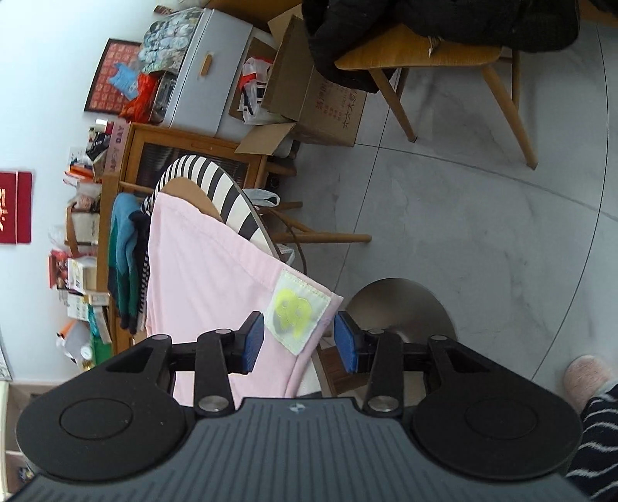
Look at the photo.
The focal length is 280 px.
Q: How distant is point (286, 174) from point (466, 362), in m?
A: That's roughly 1.315 meters.
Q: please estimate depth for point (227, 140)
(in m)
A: 1.088 meters or so.
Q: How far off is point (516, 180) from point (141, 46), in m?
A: That's roughly 1.612 meters.
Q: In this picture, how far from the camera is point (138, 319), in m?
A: The camera is 0.570 meters from point (138, 319).
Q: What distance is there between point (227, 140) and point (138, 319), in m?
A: Roughly 0.803 meters in a straight line.
